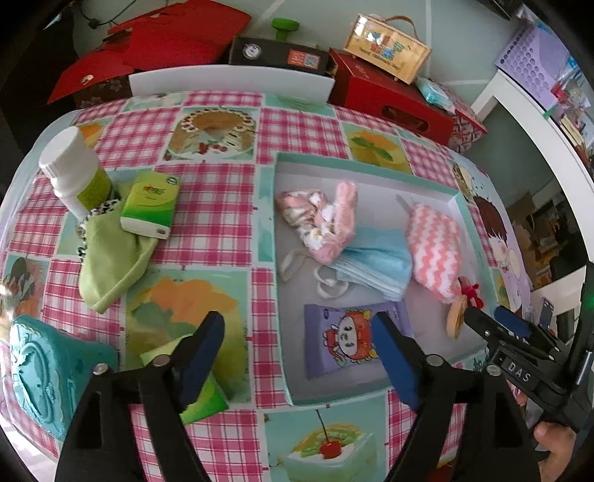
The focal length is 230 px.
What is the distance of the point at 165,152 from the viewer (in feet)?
0.741

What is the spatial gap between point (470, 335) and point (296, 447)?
0.806 feet

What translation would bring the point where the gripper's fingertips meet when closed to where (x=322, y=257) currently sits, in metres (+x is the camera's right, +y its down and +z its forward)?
(0.021, -0.033, 0.050)

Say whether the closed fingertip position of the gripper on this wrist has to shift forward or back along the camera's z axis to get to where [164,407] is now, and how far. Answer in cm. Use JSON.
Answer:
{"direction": "back", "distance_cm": 8.2}

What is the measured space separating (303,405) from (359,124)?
0.387m

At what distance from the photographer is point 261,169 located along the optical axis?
0.797ft

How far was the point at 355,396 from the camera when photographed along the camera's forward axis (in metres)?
0.150

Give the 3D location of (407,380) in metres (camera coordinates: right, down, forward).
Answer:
(0.042, 0.047, 0.069)

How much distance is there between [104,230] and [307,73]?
398 mm

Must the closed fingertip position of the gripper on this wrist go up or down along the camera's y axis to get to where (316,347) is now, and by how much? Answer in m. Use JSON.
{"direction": "down", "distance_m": 0.039}

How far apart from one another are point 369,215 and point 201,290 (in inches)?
7.57

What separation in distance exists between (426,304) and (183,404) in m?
0.244

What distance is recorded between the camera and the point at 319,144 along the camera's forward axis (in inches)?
11.10

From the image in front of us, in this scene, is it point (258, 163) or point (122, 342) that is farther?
point (258, 163)

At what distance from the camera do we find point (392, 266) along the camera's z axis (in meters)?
0.203

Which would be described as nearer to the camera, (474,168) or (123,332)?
(123,332)

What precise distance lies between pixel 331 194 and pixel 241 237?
112 mm

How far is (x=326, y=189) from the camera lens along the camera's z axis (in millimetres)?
249

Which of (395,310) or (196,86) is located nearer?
(395,310)

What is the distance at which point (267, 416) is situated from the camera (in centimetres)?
15.3

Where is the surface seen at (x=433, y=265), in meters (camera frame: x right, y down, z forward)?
(0.135, 0.010, 0.195)

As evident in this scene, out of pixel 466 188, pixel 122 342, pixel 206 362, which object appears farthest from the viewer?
pixel 466 188

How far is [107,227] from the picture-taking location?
146mm

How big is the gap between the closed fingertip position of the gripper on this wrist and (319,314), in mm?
56

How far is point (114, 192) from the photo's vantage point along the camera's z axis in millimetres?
184

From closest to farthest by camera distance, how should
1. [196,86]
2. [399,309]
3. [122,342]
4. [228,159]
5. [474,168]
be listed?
[122,342] → [399,309] → [228,159] → [196,86] → [474,168]

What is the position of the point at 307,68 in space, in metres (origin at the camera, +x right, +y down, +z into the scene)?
(0.021, -0.344, 0.314)
